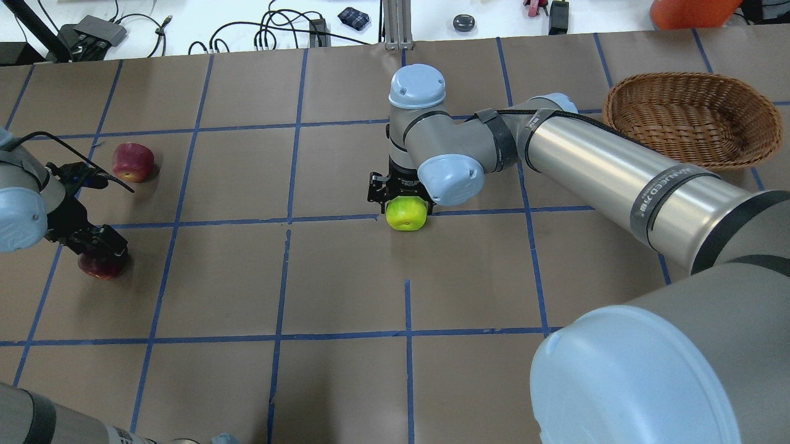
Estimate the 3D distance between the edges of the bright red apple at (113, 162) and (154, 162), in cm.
7.5
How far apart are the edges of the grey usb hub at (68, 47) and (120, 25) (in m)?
0.152
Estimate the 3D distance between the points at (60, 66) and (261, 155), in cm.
64.5
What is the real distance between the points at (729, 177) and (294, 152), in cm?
91.0
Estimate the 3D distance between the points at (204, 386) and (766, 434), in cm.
79.3
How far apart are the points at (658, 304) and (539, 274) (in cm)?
60.0
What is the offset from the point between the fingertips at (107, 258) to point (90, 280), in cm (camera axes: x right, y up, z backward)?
-4.6, -4.6, -1.9
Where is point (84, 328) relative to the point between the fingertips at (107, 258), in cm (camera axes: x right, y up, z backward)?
-2.9, -13.2, 1.9
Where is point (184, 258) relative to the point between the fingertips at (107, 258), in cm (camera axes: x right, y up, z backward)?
13.8, -0.1, -2.6
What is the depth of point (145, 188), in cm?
94.5
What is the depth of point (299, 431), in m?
0.727
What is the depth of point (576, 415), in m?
0.230
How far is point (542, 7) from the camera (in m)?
1.207
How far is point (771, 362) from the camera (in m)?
0.197
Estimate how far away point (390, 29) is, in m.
1.015
